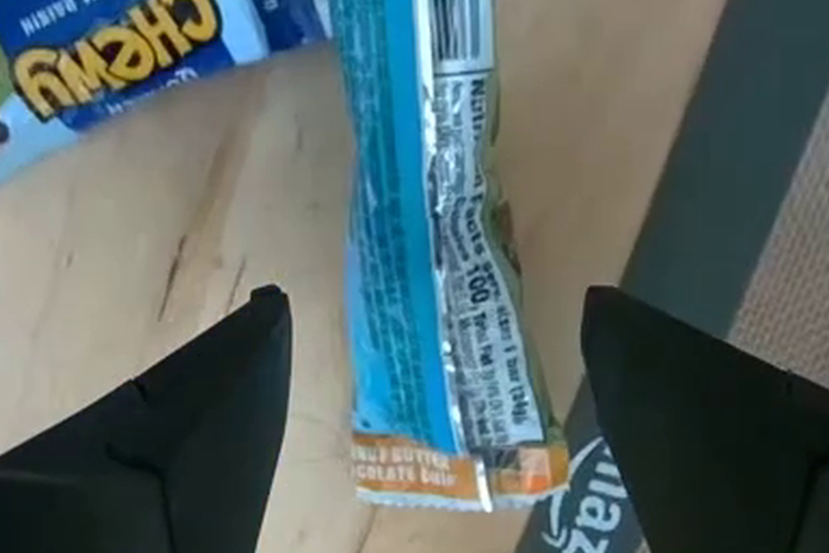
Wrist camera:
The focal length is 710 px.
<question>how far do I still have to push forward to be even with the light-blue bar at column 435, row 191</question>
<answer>0.9 centimetres.</answer>
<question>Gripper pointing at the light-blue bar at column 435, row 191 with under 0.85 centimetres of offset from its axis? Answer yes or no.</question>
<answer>No.</answer>
